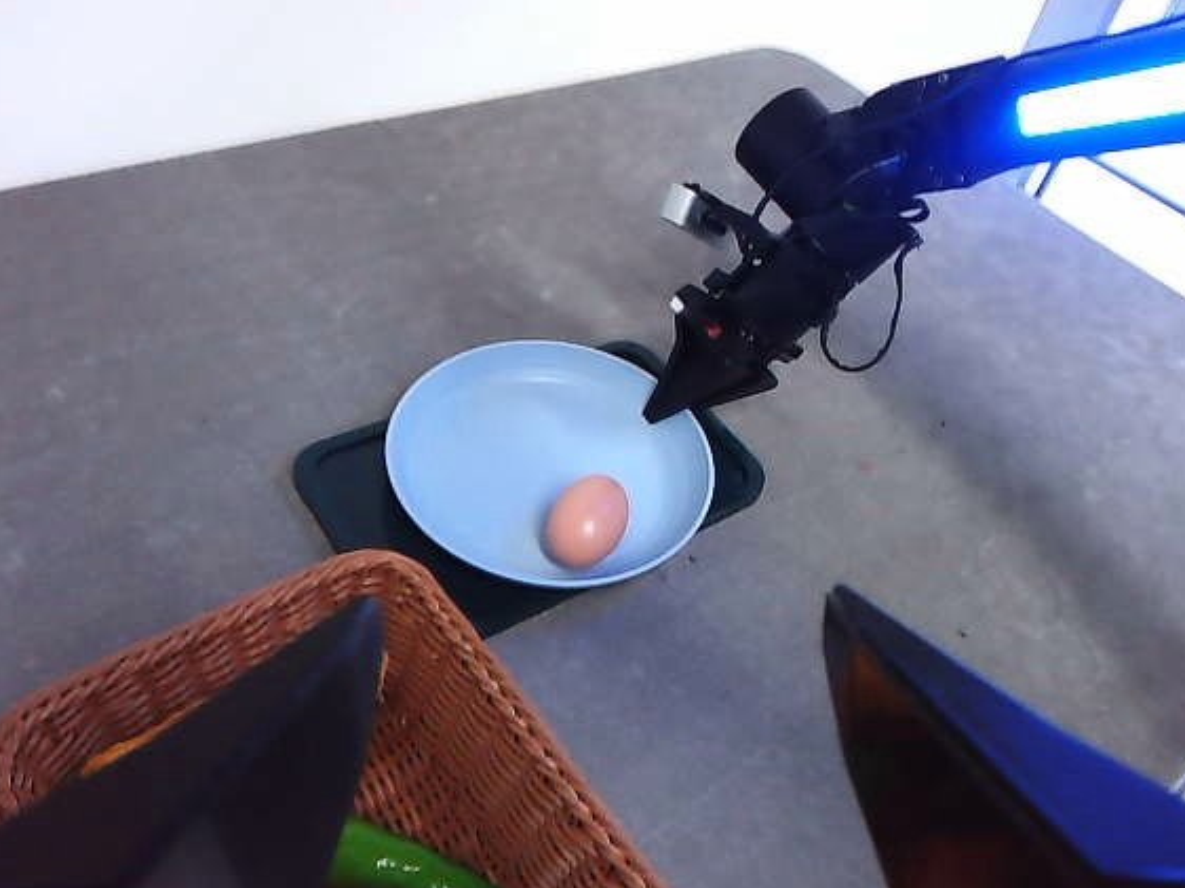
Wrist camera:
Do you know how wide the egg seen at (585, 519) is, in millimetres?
My estimate is 49 millimetres.
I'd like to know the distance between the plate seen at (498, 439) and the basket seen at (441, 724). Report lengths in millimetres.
Roughly 212 millimetres.
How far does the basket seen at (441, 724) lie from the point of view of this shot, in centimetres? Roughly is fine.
46 centimetres from the camera.
